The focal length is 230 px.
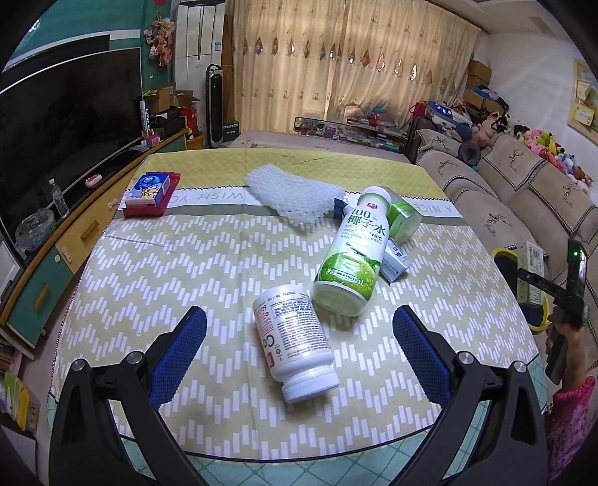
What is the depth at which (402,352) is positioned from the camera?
176mm

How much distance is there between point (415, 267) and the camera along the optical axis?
0.254m

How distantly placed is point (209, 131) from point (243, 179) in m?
2.214

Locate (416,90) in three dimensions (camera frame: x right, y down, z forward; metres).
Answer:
(1.441, -1.869, 1.985)

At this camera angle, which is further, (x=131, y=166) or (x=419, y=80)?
(x=419, y=80)

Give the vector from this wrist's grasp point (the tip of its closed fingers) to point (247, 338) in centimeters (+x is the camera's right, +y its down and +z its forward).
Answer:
(-4.1, 4.3, 5.1)

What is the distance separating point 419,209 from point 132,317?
17.24 inches

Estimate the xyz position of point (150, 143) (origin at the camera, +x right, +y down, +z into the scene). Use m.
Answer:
(-1.130, -0.802, 1.385)

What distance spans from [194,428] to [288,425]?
7.1 centimetres

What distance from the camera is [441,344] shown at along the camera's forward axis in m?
0.071

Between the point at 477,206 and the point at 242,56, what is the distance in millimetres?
2771

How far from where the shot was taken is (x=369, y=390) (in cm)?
15.2

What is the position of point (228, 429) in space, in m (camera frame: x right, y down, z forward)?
(-0.049, 0.133, 0.124)

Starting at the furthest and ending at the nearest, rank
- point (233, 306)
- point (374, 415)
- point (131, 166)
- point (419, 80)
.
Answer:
point (419, 80), point (131, 166), point (233, 306), point (374, 415)

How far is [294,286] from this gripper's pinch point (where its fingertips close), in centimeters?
4.7

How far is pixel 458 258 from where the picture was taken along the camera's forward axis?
0.276m

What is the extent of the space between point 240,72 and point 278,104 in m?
0.635

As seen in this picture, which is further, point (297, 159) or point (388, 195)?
point (297, 159)

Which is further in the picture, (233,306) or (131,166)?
(131,166)

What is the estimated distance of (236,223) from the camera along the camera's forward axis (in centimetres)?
28.3

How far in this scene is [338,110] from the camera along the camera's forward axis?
244.4 centimetres

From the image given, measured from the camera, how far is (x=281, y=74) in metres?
2.123

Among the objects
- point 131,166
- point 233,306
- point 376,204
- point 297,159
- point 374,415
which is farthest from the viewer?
point 131,166

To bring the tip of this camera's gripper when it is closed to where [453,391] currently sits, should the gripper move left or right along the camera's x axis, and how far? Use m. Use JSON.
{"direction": "right", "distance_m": 0.052}

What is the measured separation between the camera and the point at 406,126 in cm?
227.1

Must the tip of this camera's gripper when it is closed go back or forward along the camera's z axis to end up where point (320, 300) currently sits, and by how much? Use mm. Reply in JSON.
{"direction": "forward", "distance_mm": 70}

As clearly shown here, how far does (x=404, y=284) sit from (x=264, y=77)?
2822mm
